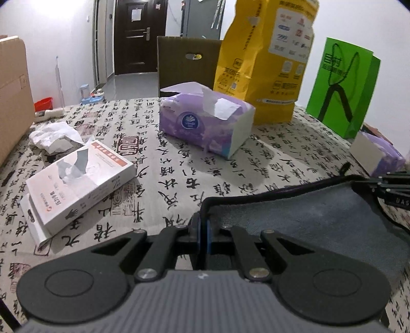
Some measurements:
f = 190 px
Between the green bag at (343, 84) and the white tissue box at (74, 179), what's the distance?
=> 61.5 centimetres
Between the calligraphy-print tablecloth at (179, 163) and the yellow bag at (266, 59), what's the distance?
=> 23.1 centimetres
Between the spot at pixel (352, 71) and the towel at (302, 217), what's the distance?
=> 44.9 centimetres
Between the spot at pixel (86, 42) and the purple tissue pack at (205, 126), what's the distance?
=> 300.0 centimetres
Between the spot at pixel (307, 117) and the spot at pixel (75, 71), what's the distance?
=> 263.2 centimetres
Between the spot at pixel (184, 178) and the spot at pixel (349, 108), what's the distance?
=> 47.2 centimetres
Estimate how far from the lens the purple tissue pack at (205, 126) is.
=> 26.1 centimetres
